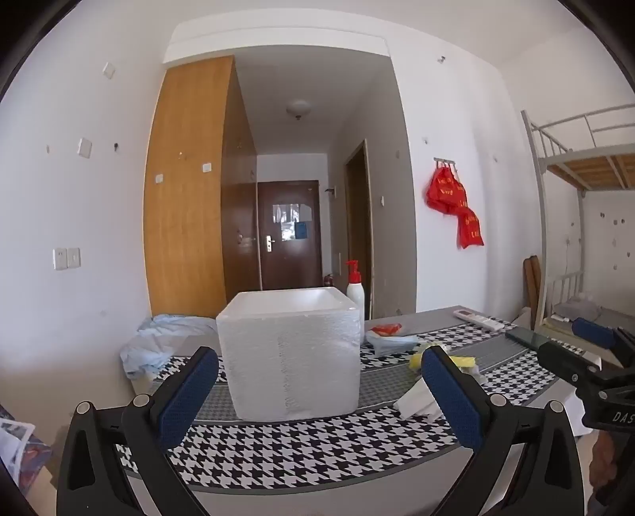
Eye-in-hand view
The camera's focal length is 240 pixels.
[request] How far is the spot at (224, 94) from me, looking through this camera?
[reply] 1.29 metres
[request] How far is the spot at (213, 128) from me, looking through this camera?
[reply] 1.32 metres
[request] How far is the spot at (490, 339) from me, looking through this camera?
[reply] 0.49 metres
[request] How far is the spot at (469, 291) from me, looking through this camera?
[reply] 1.66 metres
